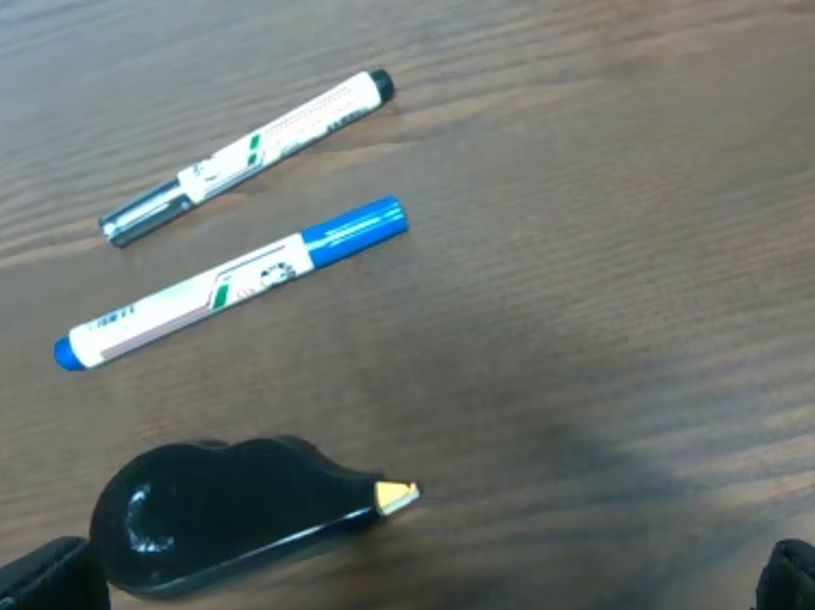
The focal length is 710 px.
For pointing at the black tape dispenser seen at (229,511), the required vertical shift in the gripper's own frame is down.
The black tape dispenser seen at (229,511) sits 12.2 cm from the gripper's fingertips.
